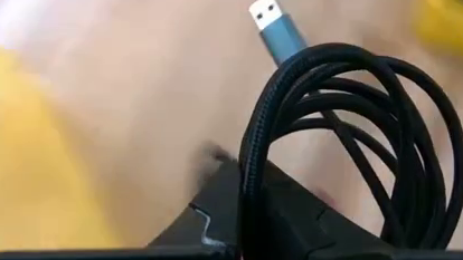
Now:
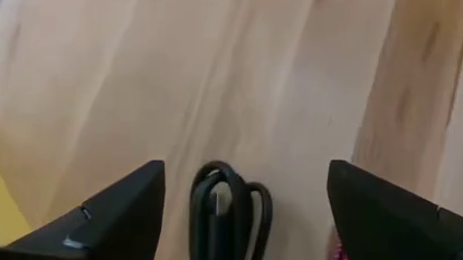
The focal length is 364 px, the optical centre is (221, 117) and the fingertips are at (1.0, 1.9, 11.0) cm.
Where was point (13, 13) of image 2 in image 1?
[74, 36]
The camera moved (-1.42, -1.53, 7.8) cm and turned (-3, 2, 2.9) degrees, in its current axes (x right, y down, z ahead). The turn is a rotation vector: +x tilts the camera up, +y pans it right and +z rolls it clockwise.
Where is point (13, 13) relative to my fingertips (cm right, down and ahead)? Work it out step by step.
Same point in image 1: (74, 36)
Lens distortion: small
Corrected for the turn = (74, 36) rotated by (3, -2, -2.9) degrees = (52, 22)
Disparity in x = 52 - 13 = 39 px
Pixels from centre = 52 - 221 = -169 px
Depth = (focal length * move right - pixels from centre * move ahead) / disparity = (364 * (-1.42) - (-169) * 7.8) / 39 = (-516.88 - (-1318.2)) / 39 = 801.32 / 39 = 20.5 cm
Right of the camera = (x - centre x) * depth / focal length = (13 - 221) * 20.5 / 364 = -11.7 cm
Down from the camera = (y - centre y) * depth / focal length = (13 - 117) * 20.5 / 364 = -5.9 cm
Offset = (right, down, depth) - fingertips = (-11.7, -5.9, 20.5) - (1.0, 1.9, 11.0) = (-12.7, -7.8, 9.5) cm
Would closing now pinch that exact spot? no
